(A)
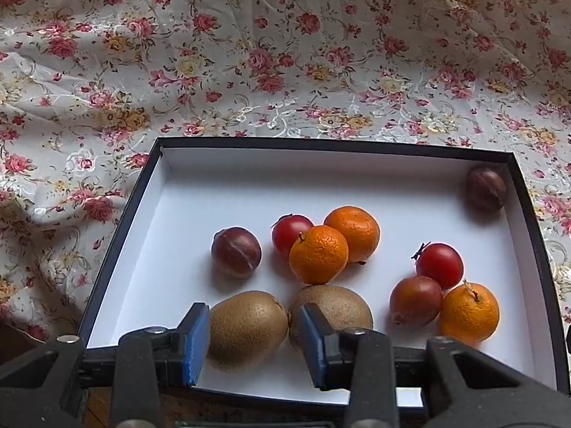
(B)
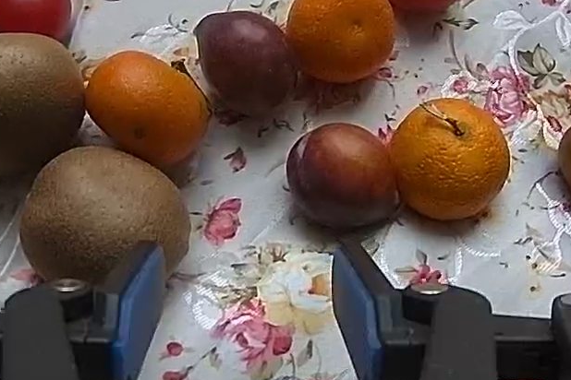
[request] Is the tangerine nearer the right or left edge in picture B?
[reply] Left
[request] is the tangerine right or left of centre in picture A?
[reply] Right
